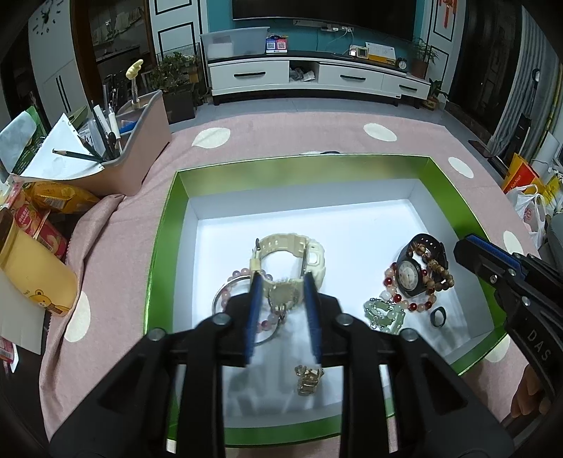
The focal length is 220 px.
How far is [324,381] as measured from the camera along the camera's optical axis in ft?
0.45

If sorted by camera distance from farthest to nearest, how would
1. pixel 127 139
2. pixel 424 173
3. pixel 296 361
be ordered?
pixel 127 139 → pixel 424 173 → pixel 296 361

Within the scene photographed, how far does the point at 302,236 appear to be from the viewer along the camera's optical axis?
19.2 cm

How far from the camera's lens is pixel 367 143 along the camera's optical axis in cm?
34.5

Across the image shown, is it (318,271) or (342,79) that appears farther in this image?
(342,79)

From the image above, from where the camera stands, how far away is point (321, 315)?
0.272 feet

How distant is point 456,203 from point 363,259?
120mm

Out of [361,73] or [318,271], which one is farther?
[361,73]

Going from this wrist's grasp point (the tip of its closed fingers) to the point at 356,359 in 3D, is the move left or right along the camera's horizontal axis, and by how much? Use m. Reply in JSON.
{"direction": "right", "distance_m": 0.024}

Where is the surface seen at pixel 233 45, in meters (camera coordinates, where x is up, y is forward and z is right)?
(1.287, 1.152, -0.347)

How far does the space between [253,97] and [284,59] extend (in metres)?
0.41

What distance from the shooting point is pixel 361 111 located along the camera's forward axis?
4.834 ft

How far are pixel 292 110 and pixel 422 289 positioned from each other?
1535 mm

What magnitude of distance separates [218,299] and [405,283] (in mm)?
172

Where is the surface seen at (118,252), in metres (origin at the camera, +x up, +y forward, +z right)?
(-0.035, 0.206, -0.197)

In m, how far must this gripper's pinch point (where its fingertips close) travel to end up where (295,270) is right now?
0.07

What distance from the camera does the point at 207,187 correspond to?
0.644ft

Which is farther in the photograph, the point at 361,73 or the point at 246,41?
the point at 361,73

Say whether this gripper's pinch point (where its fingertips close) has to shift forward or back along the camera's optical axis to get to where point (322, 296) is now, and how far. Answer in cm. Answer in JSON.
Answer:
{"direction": "back", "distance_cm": 3.4}

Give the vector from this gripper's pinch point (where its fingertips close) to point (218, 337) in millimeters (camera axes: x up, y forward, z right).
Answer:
(-7, -61, -23)

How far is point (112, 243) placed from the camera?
8.35 inches

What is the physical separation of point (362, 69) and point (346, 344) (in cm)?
194.3

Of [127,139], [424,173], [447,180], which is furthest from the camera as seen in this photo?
[127,139]

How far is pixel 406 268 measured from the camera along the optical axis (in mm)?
172

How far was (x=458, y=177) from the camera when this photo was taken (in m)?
0.30

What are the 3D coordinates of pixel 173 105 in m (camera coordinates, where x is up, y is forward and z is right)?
(0.860, 1.273, -0.794)

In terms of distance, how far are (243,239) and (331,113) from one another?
343 millimetres
